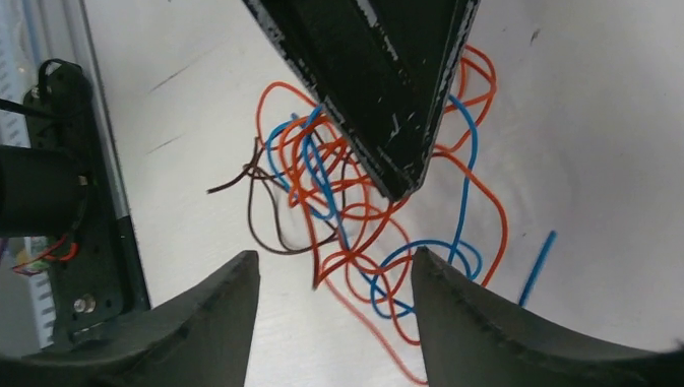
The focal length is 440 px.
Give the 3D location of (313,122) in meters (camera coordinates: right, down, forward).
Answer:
(-0.016, -0.039, 0.243)

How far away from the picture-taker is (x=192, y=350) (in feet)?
0.268

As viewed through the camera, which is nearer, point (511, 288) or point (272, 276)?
point (511, 288)

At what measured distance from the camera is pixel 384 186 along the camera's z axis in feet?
0.468

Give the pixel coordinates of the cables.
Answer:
(345, 203)

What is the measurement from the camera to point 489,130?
208mm

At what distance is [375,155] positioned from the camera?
0.136m

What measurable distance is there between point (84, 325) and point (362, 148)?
0.289 meters

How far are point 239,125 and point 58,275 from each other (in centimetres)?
19.6

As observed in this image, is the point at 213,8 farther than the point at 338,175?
Yes

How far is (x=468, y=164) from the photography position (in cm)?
21.1

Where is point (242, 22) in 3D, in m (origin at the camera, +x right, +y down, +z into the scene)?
(-0.062, -0.106, 0.275)

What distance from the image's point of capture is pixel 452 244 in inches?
8.37

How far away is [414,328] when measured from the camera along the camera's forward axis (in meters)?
0.218

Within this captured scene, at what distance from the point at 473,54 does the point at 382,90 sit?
0.108 metres

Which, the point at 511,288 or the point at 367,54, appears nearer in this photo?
the point at 367,54

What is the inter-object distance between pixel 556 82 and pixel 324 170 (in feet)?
0.396

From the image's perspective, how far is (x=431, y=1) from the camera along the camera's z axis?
118 mm
